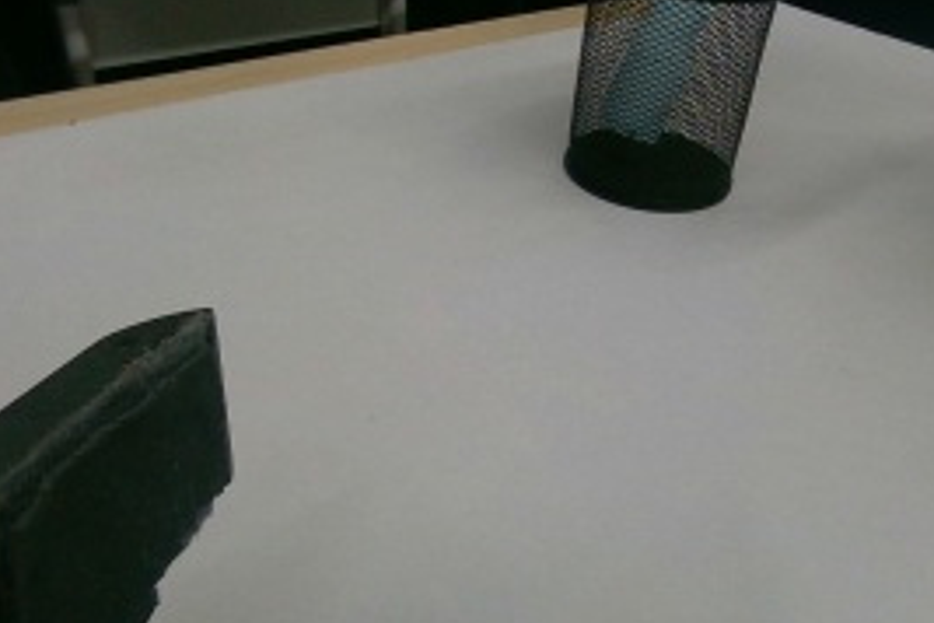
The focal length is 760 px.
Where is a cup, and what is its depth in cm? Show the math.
Pixel: (673, 36)
Edge pixels: (580, 66), (749, 92)
Size in pixels = √((749 − 580)² + (92 − 66)²) = 171 px
Real size ≈ 7.4 cm
Distance from the camera = focal length × real size ÷ size in pixels = 760 × 7.4 ÷ 171 = 32.9 cm
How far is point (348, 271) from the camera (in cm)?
28.5
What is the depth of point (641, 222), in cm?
33.7
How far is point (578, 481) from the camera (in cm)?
21.2
